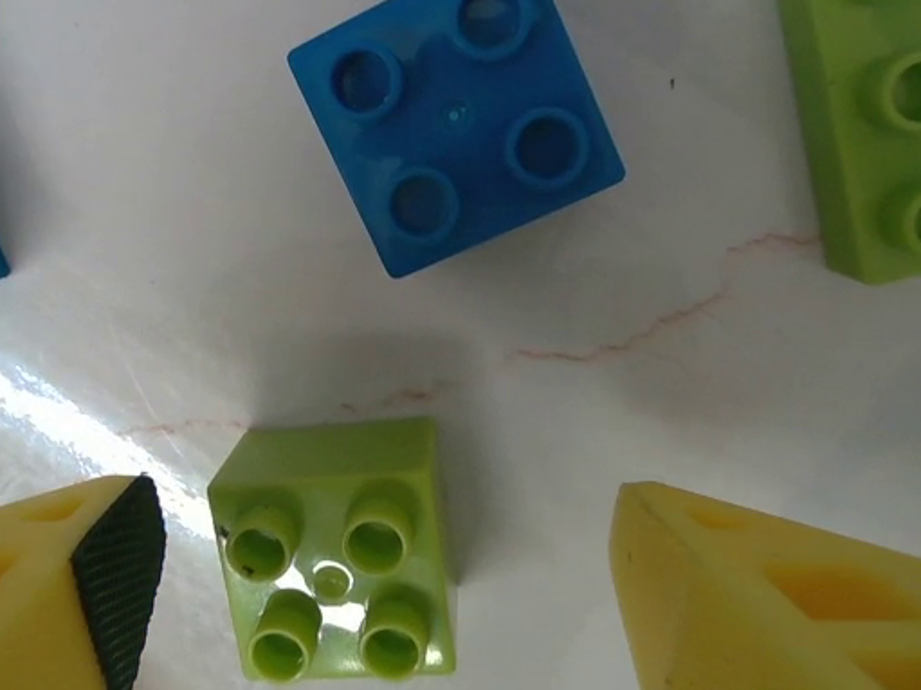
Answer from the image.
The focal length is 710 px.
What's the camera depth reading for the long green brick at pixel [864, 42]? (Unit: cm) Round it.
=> 9 centimeters
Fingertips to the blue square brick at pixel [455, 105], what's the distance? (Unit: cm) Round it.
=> 5 centimeters
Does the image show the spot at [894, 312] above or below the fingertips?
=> above
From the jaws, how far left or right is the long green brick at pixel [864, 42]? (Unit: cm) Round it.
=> 6 centimeters right
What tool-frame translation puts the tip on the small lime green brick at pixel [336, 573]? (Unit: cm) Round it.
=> 1 centimeter left, 1 centimeter down, 0 centimeters back
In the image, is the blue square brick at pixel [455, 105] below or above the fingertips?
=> above
